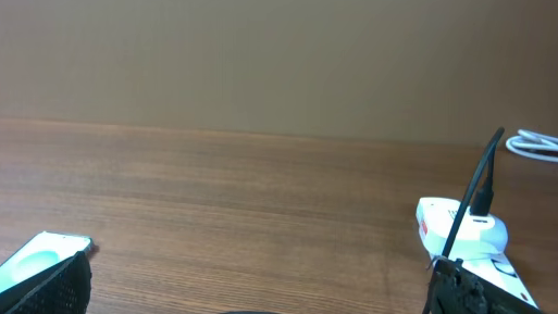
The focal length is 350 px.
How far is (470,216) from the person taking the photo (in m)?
0.342

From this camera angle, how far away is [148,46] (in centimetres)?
59.3

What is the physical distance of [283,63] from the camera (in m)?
0.588

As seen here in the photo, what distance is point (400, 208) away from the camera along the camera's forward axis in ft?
1.486

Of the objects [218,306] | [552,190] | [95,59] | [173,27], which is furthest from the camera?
[95,59]

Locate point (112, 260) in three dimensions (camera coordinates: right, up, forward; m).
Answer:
(-0.170, -0.105, 0.352)

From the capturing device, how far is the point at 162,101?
64.1 centimetres

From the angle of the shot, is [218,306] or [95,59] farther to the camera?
[95,59]

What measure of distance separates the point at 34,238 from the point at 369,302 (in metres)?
0.347

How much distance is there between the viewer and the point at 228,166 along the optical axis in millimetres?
535

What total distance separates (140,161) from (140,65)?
7.34 inches

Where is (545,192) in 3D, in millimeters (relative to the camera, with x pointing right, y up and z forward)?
(360, -48, 494)

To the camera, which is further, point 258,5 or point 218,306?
point 258,5

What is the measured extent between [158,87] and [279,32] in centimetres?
24.1

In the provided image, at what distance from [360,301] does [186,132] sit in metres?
0.442

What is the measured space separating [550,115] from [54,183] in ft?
2.530

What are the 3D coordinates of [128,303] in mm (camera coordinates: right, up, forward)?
(-133, -129, 307)

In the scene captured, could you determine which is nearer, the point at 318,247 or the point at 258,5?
the point at 318,247

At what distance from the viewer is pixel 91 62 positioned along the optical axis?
61.7 centimetres

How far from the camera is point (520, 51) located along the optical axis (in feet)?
1.790

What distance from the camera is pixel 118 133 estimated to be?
63.3 cm

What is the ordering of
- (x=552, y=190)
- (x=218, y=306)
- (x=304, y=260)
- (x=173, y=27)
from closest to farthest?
1. (x=218, y=306)
2. (x=304, y=260)
3. (x=552, y=190)
4. (x=173, y=27)

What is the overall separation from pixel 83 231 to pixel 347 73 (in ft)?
1.468
